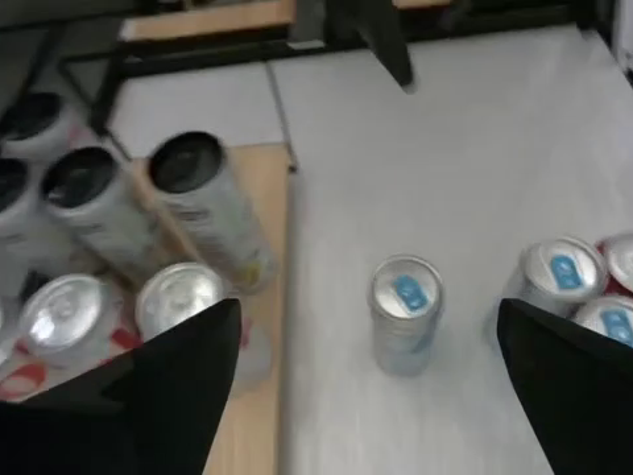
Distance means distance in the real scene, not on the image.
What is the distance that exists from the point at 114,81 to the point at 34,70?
2251 millimetres

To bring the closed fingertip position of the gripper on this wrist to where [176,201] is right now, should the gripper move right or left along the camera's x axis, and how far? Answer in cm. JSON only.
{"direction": "left", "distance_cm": 10.4}

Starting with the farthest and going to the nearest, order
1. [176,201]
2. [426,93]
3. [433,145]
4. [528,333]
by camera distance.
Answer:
[426,93]
[433,145]
[176,201]
[528,333]

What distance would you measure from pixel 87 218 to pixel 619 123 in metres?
0.590

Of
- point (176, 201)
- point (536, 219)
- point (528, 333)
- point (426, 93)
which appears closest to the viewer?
point (528, 333)

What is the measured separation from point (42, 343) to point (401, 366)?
26.7 cm

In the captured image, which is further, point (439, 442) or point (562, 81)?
point (562, 81)

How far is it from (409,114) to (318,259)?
24.8cm

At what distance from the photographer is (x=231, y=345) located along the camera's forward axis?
98mm

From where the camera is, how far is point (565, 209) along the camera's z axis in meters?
0.462

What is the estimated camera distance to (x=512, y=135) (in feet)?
1.731

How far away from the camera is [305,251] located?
1.567ft

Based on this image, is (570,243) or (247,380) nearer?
(570,243)

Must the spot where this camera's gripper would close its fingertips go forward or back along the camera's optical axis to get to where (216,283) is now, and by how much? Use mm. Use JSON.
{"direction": "forward", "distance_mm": 167}

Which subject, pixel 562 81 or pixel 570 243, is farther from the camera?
pixel 562 81

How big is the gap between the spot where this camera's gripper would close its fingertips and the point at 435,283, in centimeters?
19.6

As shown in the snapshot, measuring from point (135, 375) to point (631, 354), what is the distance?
8.3cm

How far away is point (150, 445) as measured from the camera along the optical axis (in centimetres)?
6.5

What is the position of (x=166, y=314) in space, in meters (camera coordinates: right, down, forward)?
(-0.093, 0.048, 0.267)

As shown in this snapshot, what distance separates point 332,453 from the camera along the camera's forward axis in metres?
0.365

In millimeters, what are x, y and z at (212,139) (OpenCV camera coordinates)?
(-71, -67, 295)

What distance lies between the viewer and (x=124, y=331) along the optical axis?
0.287 metres

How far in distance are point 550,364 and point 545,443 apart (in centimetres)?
1.8

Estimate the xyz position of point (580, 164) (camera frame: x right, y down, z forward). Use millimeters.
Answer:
(311, -86, 490)

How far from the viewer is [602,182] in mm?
473

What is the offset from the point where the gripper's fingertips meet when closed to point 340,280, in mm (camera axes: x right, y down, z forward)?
(13, 25, 343)

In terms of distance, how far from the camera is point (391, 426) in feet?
1.211
